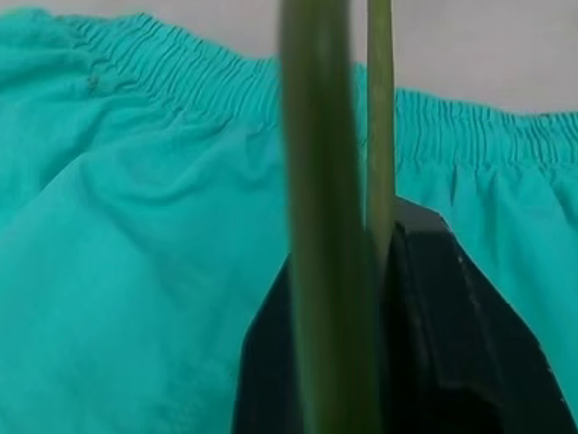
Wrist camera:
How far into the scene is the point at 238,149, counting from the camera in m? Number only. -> 0.186
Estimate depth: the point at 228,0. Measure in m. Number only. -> 0.252
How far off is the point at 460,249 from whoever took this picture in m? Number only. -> 0.079
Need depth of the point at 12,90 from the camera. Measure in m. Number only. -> 0.192
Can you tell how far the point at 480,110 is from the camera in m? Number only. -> 0.211
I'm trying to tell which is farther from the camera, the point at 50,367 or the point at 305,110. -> point at 50,367
